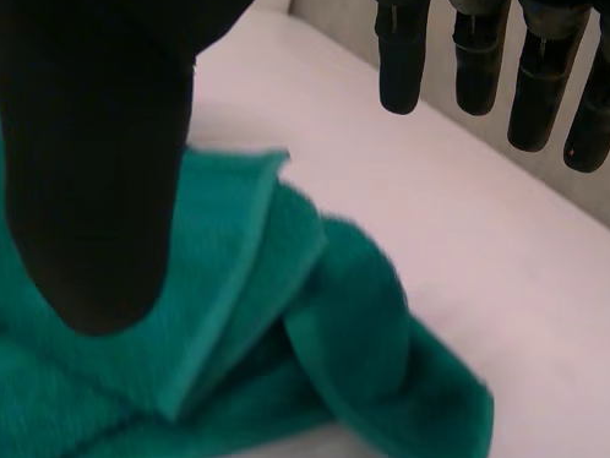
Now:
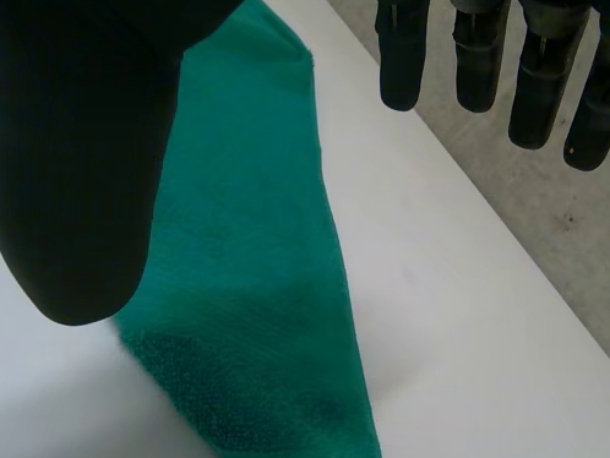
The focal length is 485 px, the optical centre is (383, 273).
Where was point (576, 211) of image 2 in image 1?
out of view
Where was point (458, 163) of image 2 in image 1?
[558, 192]
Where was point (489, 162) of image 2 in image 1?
[595, 182]
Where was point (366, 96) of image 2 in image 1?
[441, 153]
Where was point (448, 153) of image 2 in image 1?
[544, 184]
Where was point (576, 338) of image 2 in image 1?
out of view
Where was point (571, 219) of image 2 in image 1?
out of view
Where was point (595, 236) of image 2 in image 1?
out of view
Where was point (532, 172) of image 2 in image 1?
out of view
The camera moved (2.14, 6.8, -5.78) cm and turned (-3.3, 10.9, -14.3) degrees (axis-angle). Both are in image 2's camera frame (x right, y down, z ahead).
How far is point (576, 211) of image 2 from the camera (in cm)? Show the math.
Match in image 1: out of view, so can't triangulate
Estimated depth ≈ 67.1 cm
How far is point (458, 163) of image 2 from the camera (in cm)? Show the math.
Match in image 1: (558, 192)
Lens distortion: small
With the camera's turn undone = (558, 192) rotated by (3.3, -10.9, 14.3) degrees = (478, 201)
Parallax in y = 201 - 163 = 38 px
Pixels from centre = 201 - 273 = -72 px
Depth = (focal length * move down - pixels from centre * move ahead) / parallax = (485 * 6.8 - (-72) * (-5.78)) / 38 = (3298 - 416.16) / 38 = 2881.84 / 38 = 75.8 cm
